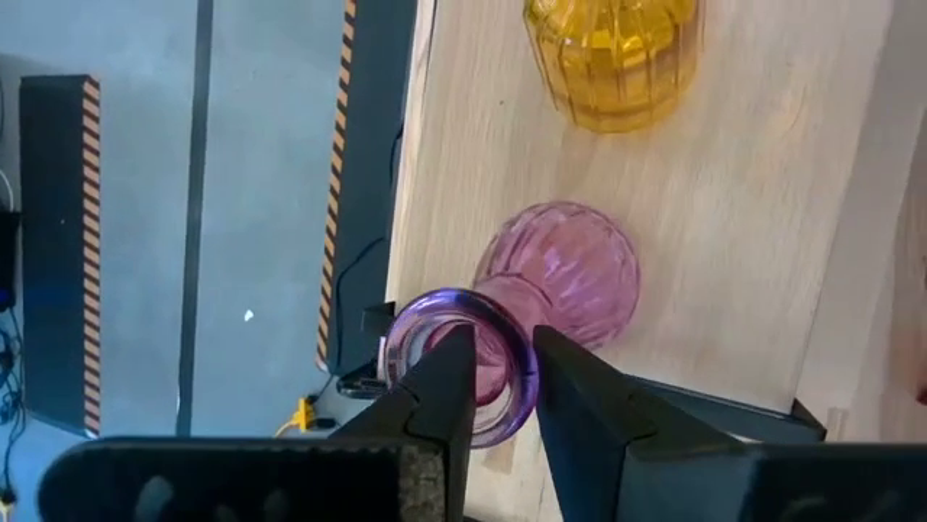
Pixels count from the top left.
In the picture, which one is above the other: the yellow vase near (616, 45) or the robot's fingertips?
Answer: The yellow vase near (616, 45).
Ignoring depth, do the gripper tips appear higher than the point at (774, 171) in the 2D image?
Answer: No.
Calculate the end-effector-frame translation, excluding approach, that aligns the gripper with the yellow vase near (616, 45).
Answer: 1.4 inches right, 2.7 inches up.
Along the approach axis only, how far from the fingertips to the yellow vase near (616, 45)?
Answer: 2.3 inches.
